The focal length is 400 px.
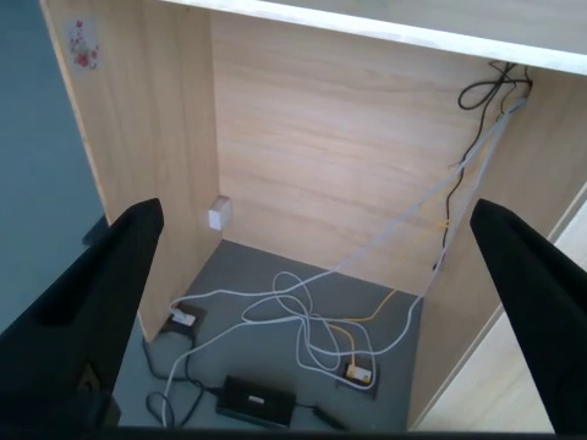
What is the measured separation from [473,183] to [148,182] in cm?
79.4

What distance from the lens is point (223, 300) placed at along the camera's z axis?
1278mm

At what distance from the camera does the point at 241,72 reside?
102.8cm

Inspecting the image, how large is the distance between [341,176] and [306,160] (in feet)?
0.36

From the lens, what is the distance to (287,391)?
109.1 cm

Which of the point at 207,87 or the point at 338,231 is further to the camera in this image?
the point at 338,231

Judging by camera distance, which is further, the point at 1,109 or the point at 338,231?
the point at 1,109

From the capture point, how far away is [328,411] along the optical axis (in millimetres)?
1065

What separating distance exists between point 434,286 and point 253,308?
0.55 metres

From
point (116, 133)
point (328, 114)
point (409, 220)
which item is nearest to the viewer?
point (116, 133)

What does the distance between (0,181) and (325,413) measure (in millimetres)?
1527

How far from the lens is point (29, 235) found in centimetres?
142.4

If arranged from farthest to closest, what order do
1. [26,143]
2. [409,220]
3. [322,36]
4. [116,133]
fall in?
1. [26,143]
2. [409,220]
3. [322,36]
4. [116,133]

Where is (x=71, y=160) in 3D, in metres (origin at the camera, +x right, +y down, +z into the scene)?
(-0.935, -0.250, 1.680)

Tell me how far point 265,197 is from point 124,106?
582 millimetres

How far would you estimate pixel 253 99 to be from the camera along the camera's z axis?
1065mm

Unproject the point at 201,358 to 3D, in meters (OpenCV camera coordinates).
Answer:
(-0.265, 0.399, 1.144)

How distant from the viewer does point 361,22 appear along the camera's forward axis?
1.454 feet

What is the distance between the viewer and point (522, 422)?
2.668 feet

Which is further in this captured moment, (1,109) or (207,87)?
(1,109)

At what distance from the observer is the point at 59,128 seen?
181.2 centimetres

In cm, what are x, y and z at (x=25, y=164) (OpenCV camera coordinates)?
(-112.1, -23.3, 166.0)

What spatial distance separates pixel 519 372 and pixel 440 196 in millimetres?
494
